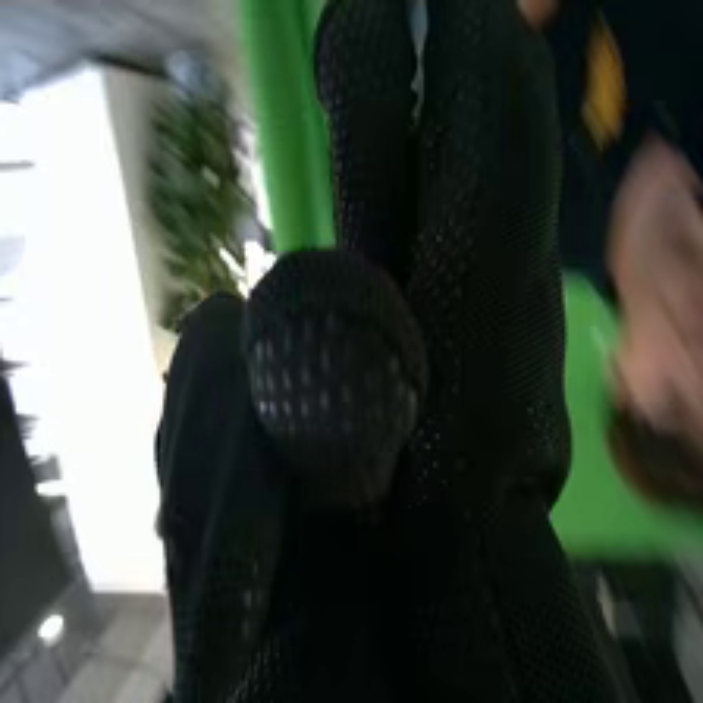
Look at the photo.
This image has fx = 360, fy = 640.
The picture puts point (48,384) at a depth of nine feet.
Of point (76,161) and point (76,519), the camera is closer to point (76,161).
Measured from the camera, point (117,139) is eight feet away.
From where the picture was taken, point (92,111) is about eight feet away.
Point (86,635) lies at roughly nine feet from the camera.
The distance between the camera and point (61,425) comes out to nine feet.
